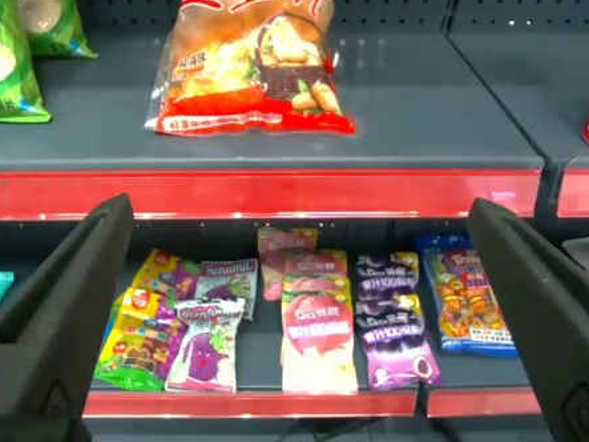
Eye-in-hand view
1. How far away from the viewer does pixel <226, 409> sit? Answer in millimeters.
647 mm
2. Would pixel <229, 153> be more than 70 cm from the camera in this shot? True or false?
False
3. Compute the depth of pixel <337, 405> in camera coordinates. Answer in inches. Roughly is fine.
26 in
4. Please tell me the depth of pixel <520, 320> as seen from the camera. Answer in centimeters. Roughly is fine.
10 cm
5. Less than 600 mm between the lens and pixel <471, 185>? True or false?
True
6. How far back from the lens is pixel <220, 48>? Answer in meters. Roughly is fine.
0.38 m
